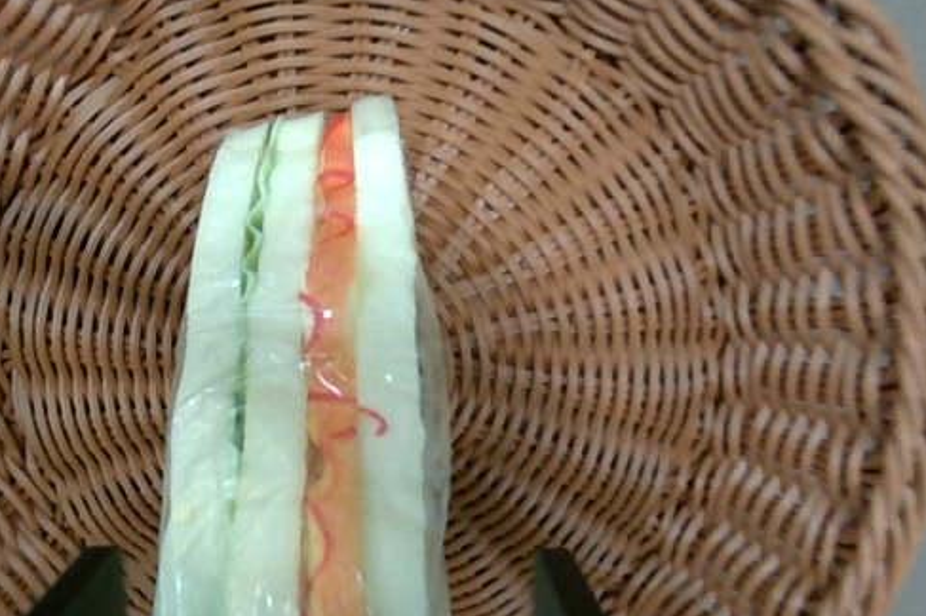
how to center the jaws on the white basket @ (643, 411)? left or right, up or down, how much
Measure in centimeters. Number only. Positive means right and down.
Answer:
not in the image
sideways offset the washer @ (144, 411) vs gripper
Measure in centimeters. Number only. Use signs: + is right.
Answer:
washer not visible
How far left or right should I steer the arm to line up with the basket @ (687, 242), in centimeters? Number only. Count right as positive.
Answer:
9.6
